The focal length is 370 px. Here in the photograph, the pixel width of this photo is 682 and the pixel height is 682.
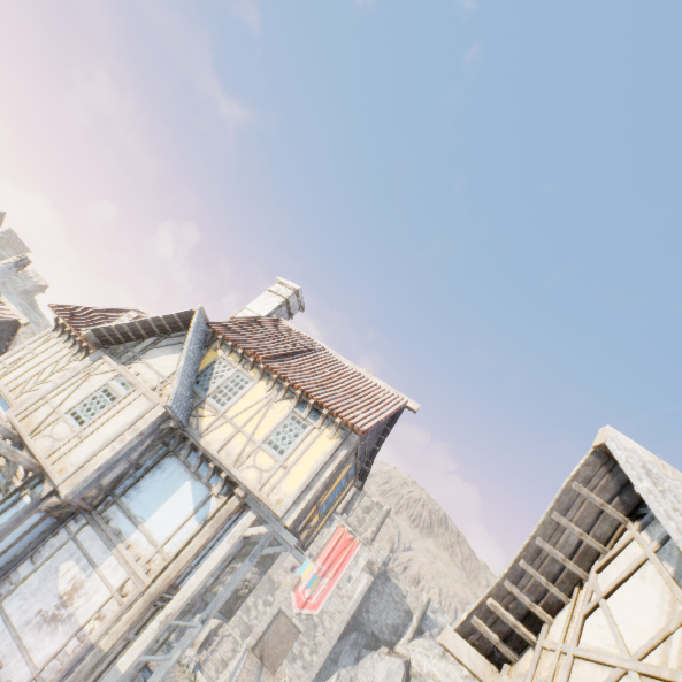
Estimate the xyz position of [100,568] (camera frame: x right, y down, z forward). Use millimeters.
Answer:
(-5967, 5642, 9270)

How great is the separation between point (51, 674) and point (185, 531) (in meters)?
3.47

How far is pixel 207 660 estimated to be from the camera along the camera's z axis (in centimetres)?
3428

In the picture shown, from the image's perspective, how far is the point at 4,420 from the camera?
12995 mm

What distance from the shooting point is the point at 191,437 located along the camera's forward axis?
1087 centimetres

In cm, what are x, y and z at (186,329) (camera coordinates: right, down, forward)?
(-549, -41, 1307)

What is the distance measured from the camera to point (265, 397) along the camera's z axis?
11.5 meters

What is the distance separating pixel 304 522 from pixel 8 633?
6945 millimetres

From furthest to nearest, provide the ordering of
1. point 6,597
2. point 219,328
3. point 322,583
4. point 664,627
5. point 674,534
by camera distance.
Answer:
1. point 322,583
2. point 219,328
3. point 6,597
4. point 664,627
5. point 674,534

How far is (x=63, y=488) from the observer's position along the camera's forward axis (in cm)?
936

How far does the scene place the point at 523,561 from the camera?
5175mm

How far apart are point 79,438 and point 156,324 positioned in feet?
13.7

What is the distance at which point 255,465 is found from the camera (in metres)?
10.2

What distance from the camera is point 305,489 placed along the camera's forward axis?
9.85 meters

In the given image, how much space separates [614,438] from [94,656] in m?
10.9

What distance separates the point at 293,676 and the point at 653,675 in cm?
4223

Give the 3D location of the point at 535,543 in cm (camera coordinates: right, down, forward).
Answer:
(268, 280, 516)

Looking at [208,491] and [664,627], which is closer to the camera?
[664,627]

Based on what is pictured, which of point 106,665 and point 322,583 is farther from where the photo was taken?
point 322,583

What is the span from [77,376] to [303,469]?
7921 mm

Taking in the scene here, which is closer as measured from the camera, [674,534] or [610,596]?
[674,534]

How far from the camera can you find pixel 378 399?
513 inches

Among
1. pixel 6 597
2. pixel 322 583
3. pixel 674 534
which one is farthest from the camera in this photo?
pixel 322 583
